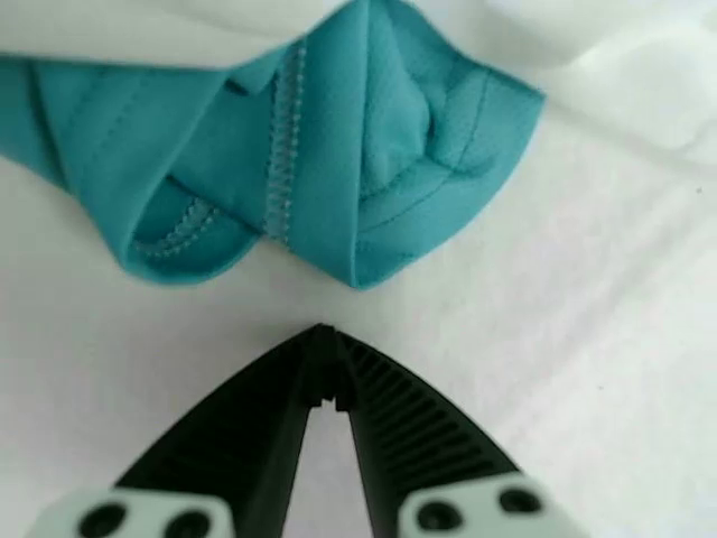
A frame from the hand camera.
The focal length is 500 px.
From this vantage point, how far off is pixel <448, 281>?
4.4 in
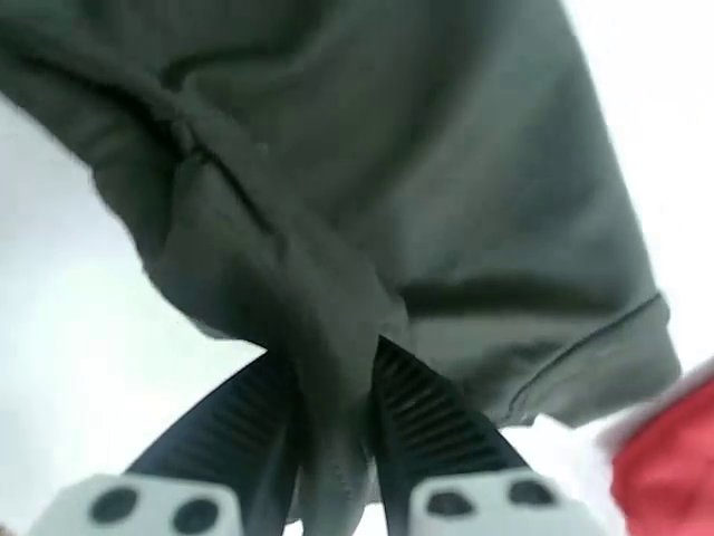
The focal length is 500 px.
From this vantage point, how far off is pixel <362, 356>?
5.1 in
